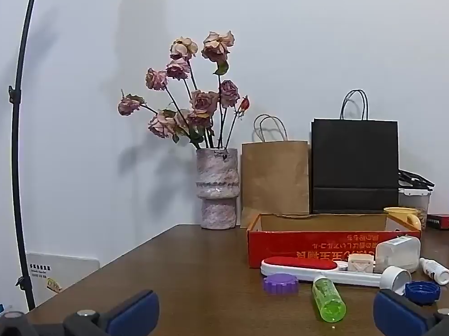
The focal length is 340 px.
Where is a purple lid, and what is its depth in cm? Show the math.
Pixel: (280, 283)
Edge pixels: (262, 284), (298, 284)
Apparent size = 298 − 262 = 36 px
Physical size ≈ 5.4 cm
Distance from the camera = focal length × physical size ÷ apparent size = 340 × 5.4 ÷ 36 = 51.0 cm
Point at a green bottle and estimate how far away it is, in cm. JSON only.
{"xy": [329, 299], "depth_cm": 40.5}
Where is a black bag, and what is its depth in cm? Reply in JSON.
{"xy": [355, 166], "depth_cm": 94.2}
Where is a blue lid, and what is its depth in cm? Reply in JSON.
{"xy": [423, 293], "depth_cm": 42.6}
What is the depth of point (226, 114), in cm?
105.5
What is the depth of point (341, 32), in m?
0.995
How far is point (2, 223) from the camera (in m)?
1.191
